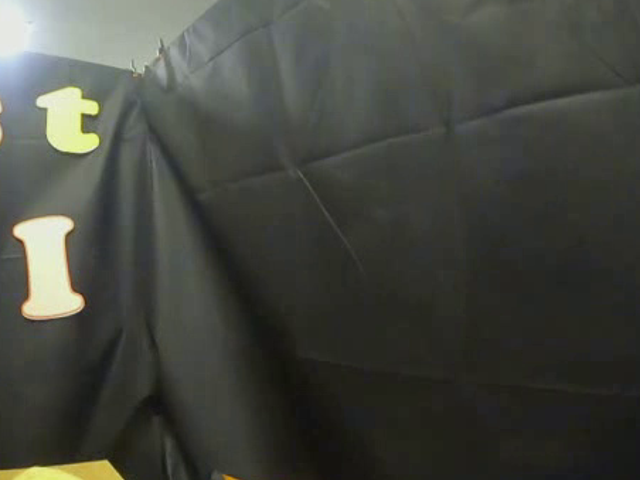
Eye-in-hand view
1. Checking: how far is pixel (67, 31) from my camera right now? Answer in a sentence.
In camera coordinates, pixel (67, 31) has a depth of 1316 millimetres.
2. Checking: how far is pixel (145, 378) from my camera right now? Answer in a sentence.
In camera coordinates, pixel (145, 378) has a depth of 1142 millimetres.
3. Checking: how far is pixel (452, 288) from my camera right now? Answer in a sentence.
In camera coordinates, pixel (452, 288) has a depth of 579 millimetres.
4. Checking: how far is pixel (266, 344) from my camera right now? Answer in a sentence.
In camera coordinates, pixel (266, 344) has a depth of 901 millimetres.
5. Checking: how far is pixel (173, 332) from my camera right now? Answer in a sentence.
In camera coordinates, pixel (173, 332) has a depth of 1064 millimetres.
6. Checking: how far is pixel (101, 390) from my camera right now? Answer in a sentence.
In camera coordinates, pixel (101, 390) has a depth of 1153 millimetres.
